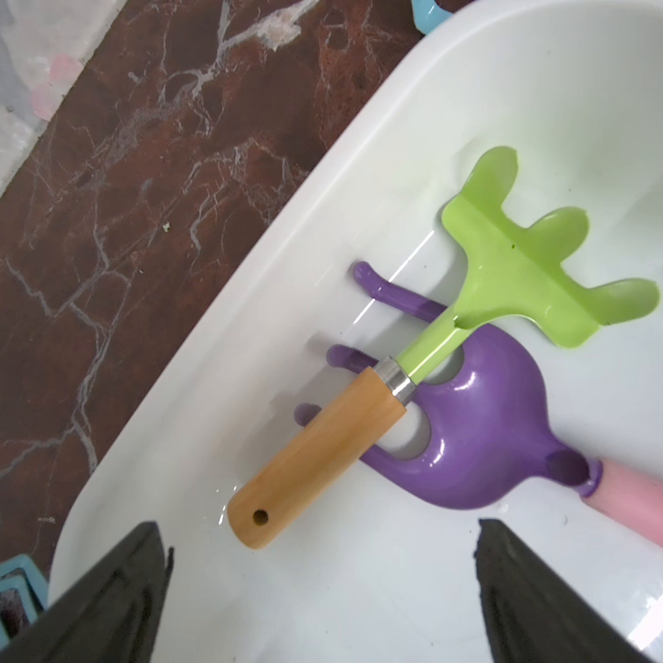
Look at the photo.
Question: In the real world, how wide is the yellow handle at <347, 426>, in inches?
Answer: 0.8 in

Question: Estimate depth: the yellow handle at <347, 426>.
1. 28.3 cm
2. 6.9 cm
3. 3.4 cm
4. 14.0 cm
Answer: 4

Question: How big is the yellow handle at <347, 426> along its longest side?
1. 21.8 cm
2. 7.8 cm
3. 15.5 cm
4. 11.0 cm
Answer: 2

